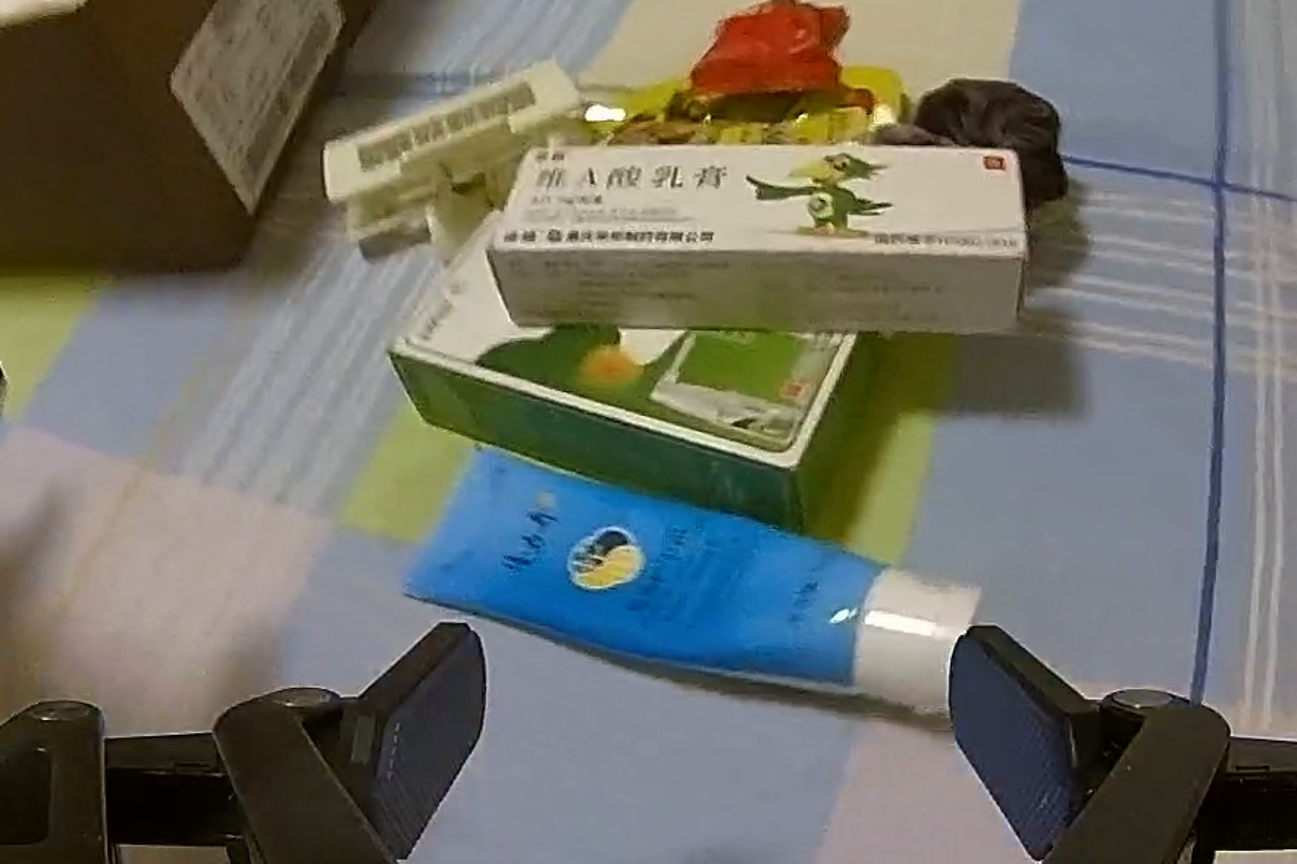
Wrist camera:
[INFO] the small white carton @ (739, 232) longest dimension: 12.6 cm.
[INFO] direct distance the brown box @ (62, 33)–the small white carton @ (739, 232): 20.6 cm.
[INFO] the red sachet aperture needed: 4.2 cm.
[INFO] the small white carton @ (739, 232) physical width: 4.6 cm.
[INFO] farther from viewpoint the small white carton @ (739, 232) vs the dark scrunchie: The dark scrunchie.
